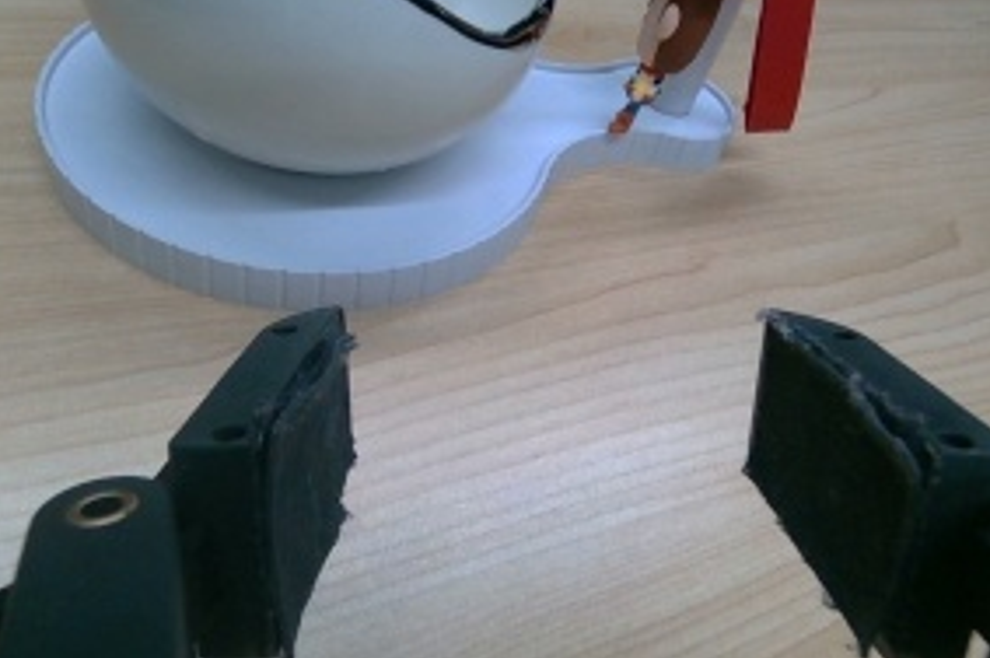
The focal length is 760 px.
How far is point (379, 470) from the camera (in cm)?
18.8
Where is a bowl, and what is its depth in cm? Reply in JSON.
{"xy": [295, 22], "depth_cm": 16.9}
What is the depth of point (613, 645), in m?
0.171
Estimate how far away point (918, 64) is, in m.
0.425
